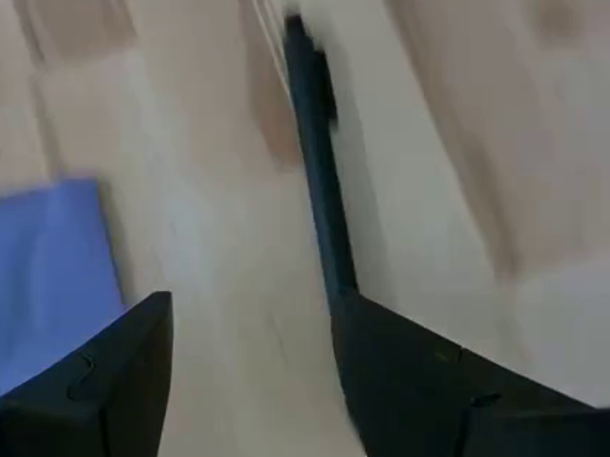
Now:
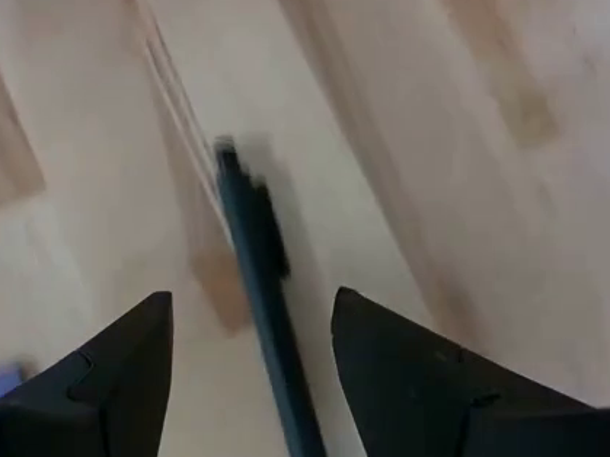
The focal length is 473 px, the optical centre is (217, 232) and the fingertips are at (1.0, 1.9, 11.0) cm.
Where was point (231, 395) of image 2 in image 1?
[277, 224]
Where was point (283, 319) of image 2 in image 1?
[329, 165]
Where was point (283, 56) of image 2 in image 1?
out of view
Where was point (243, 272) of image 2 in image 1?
[298, 120]
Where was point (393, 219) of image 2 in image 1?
[428, 90]
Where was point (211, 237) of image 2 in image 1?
[273, 91]
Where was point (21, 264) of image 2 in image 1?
[107, 97]
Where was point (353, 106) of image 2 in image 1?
out of view
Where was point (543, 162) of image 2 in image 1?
[562, 58]
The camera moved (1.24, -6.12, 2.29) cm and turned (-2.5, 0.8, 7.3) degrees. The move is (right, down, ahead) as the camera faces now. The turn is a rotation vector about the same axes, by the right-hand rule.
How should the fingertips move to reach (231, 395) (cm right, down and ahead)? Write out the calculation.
Match in image 1: (277, 224)
Lens distortion: small
Without the rotation = (277, 224) rotated by (2.5, -0.8, -7.3) degrees = (268, 196)
Disparity in y = 196 - 395 = -199 px
Pixels from centre = 196 - 232 = -36 px
Depth = (focal length * move down - pixels from centre * move ahead) / disparity = (473 * (-6.12) - (-36) * 2.29) / (-199) = (-2894.76 - (-82.44)) / (-199) = -2812.32 / (-199) = 14.1 cm
Right of the camera = (x - centre x) * depth / focal length = (231 - 217) * 14.1 / 473 = 0.4 cm
Down from the camera = (y - centre y) * depth / focal length = (395 - 232) * 14.1 / 473 = 4.9 cm
Offset = (right, down, depth) - fingertips = (0.4, 4.9, 14.1) - (1.0, 1.9, 11.0) = (-0.6, 3.0, 3.1) cm
Between the fingers? no
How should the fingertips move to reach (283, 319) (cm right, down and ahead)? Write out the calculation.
Match in image 1: (329, 165)
Lens distortion: small
Without the rotation = (329, 165) rotated by (2.5, -0.8, -7.3) degrees = (312, 131)
Disparity in y = 131 - 319 = -188 px
Pixels from centre = 131 - 232 = -101 px
Depth = (focal length * move down - pixels from centre * move ahead) / disparity = (473 * (-6.12) - (-101) * 2.29) / (-188) = (-2894.76 - (-231.29)) / (-188) = -2663.47 / (-188) = 14.2 cm
Right of the camera = (x - centre x) * depth / focal length = (283 - 217) * 14.2 / 473 = 2.0 cm
Down from the camera = (y - centre y) * depth / focal length = (319 - 232) * 14.2 / 473 = 2.6 cm
Offset = (right, down, depth) - fingertips = (2.0, 2.6, 14.2) - (1.0, 1.9, 11.0) = (1.0, 0.7, 3.2) cm
Between the fingers? no
